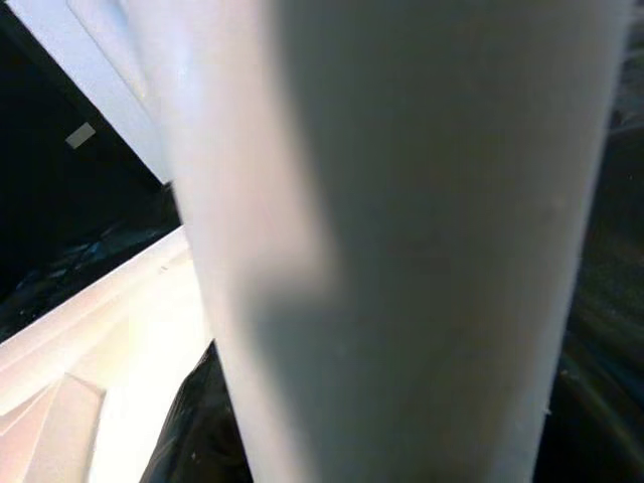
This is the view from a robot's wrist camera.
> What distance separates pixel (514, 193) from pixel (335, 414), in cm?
4.2
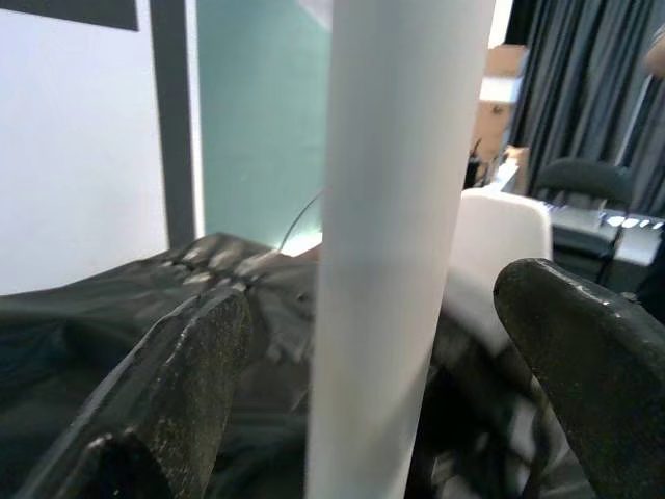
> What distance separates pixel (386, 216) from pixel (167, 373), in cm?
4.8
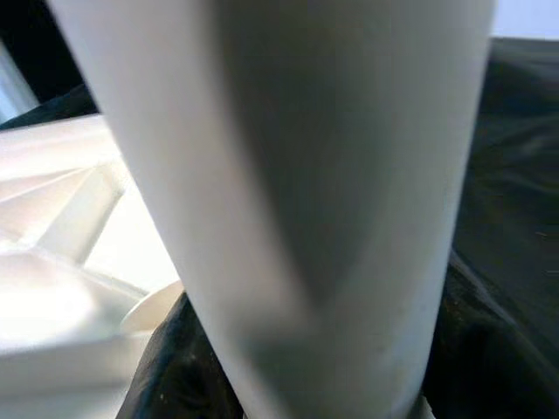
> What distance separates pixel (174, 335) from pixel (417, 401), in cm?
4.4
